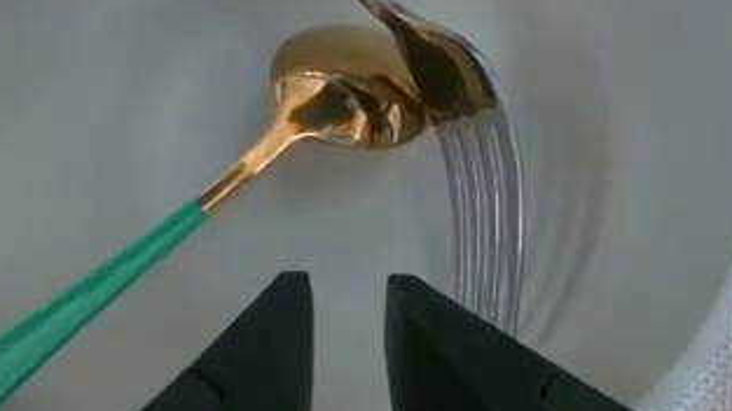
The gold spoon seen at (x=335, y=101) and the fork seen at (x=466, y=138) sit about 3 centimeters from each other.
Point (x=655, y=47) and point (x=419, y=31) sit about 5 centimeters from each other.
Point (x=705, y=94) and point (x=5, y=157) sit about 13 centimeters from each other.
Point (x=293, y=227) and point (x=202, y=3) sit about 6 centimeters from each other.
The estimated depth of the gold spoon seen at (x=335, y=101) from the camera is 17 centimeters.
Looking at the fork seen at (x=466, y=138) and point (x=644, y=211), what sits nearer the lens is point (x=644, y=211).
